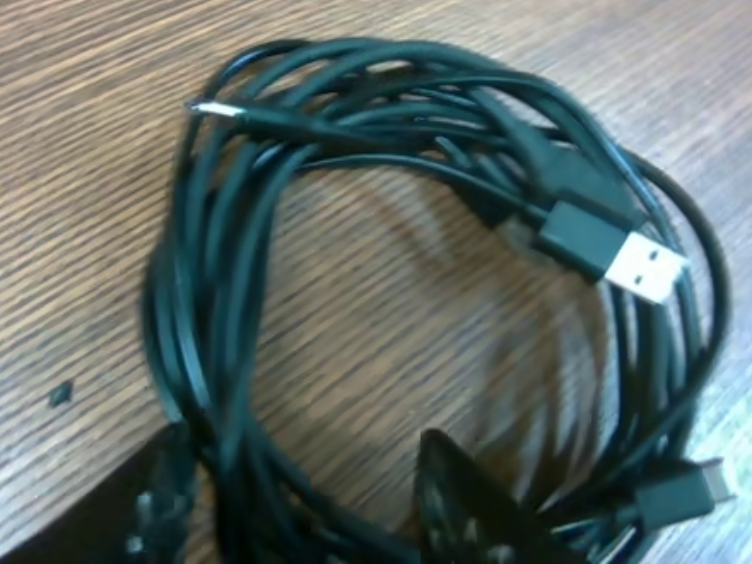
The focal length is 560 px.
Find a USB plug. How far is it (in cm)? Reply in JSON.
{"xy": [619, 257], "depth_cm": 10.8}
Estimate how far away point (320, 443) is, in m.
0.120
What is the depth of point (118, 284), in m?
0.117
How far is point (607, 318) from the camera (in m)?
0.149
